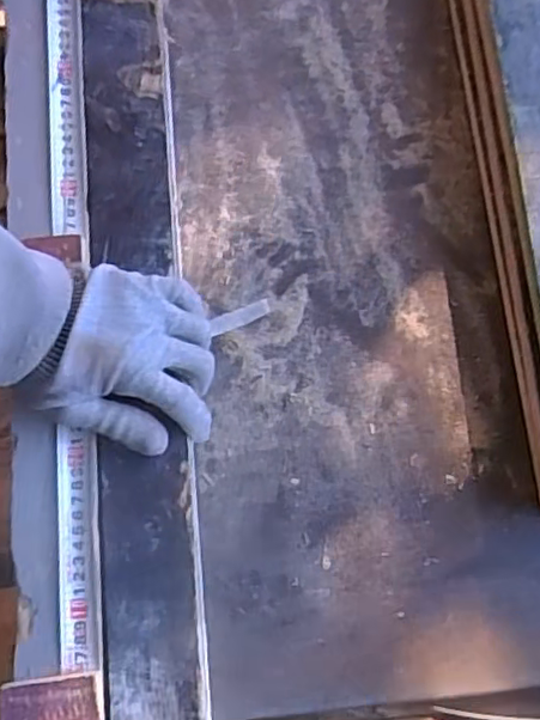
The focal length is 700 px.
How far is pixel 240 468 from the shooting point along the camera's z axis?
539mm

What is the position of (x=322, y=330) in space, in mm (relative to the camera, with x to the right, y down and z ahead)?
(43, -23, 569)

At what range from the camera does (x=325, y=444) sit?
1.784 ft

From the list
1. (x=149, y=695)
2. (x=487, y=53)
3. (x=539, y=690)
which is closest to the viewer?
(x=149, y=695)

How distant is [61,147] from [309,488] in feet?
1.042

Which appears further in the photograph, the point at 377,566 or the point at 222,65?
the point at 222,65

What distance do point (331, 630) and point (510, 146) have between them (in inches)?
15.53

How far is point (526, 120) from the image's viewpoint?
542 mm

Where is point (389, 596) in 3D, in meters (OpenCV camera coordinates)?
(0.090, 0.178, 0.516)

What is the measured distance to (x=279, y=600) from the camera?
515mm

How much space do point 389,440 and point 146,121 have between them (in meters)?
0.309

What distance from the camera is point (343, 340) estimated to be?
567 mm

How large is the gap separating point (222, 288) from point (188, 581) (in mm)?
235

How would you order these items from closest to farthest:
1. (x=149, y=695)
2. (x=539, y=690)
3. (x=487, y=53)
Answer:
(x=149, y=695) < (x=539, y=690) < (x=487, y=53)

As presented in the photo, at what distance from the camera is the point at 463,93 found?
610mm

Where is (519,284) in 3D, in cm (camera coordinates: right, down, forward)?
(19.6, -5.9, 55.1)

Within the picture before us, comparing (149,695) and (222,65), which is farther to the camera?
(222,65)

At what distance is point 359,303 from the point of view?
0.575 meters

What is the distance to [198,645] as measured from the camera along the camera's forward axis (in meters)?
0.453

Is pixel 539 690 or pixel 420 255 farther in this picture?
pixel 420 255

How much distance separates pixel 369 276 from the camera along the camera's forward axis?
22.81 inches

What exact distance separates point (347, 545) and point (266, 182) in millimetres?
307

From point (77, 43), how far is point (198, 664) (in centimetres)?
47.1
